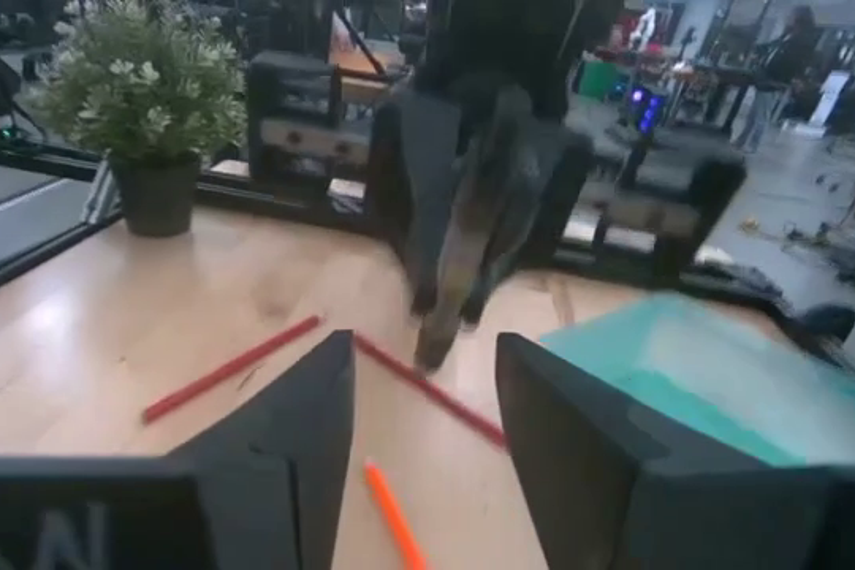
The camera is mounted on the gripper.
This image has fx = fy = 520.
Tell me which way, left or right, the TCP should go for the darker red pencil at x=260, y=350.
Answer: That's left.
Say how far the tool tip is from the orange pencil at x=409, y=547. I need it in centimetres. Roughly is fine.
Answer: Distance is 19 cm.
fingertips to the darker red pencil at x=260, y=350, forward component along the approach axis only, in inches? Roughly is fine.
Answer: 10 in from the fingertips.
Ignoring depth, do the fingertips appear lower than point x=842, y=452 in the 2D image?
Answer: No.
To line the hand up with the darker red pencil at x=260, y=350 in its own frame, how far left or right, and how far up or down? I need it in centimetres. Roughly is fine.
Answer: Move 10 cm left and 13 cm down.
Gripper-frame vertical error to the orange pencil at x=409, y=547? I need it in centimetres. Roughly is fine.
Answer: You'd move 16 cm down.
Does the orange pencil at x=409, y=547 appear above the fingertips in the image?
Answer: No.
